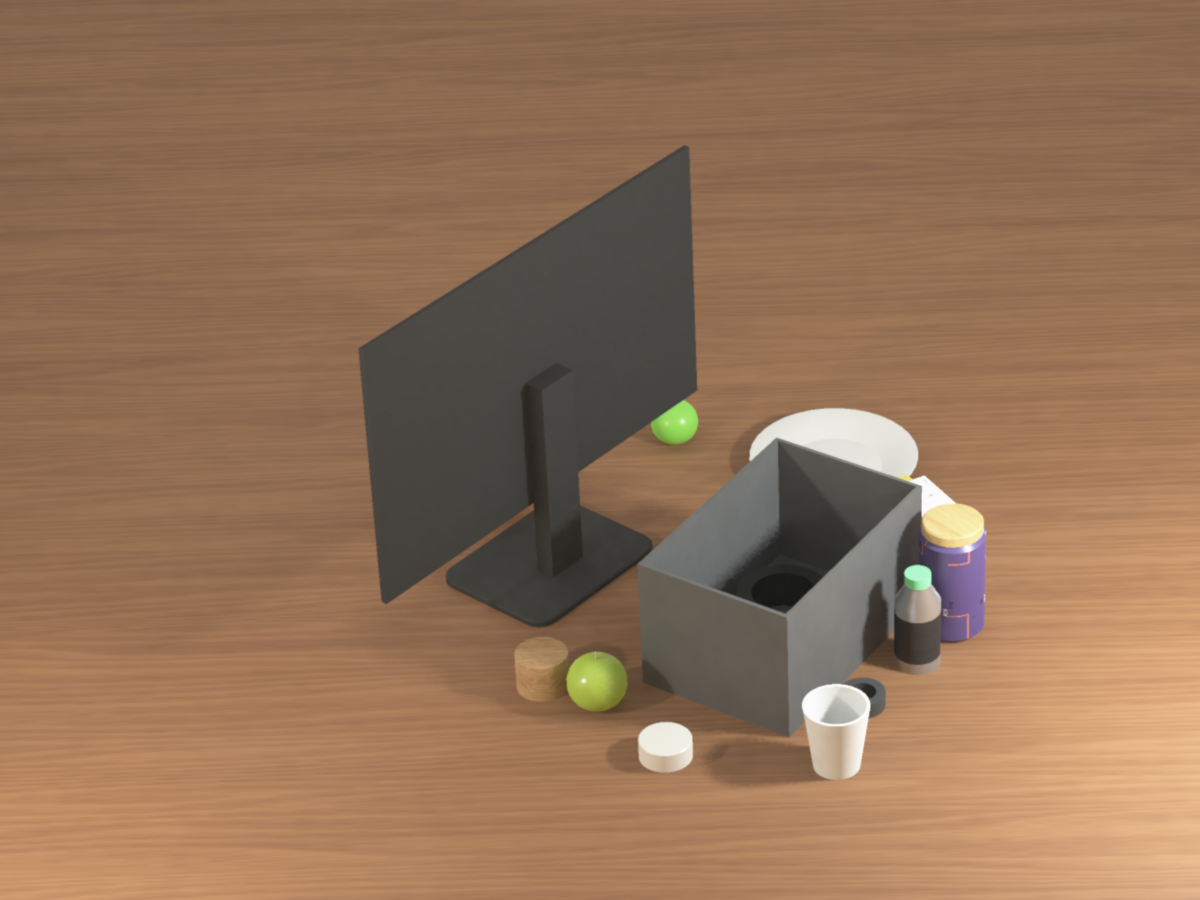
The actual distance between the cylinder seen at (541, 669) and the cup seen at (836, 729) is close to 0.4 metres.
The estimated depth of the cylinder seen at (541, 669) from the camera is 4.4 metres.
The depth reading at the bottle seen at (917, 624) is 4.4 metres.
